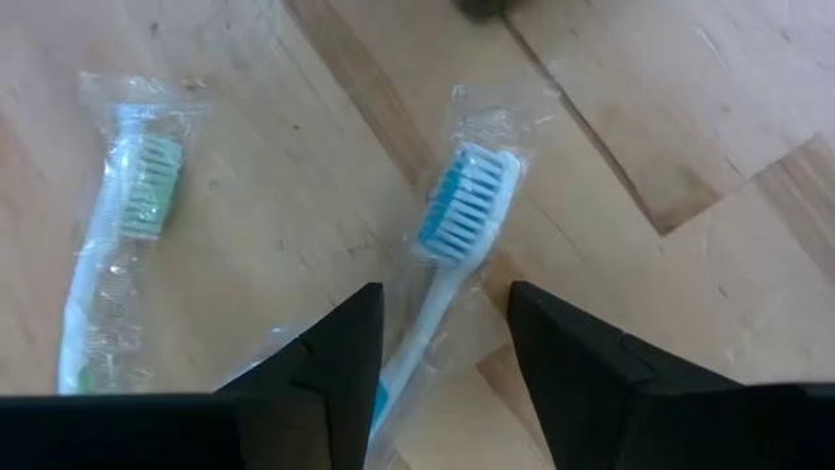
[request] After swapping the positions of the wrapped green-bristled toothbrush @ (124, 255) and the wrapped blue-bristled toothbrush @ (449, 248) in an editor, which side of the wrapped blue-bristled toothbrush @ (449, 248) is the wrapped green-bristled toothbrush @ (124, 255) on, left or right?
[reply] Right
[request] Someone behind the camera has a finger on the wrapped blue-bristled toothbrush @ (449, 248). Should I tell them to slide it left or right to reach the wrapped green-bristled toothbrush @ (124, 255)?
[reply] Left
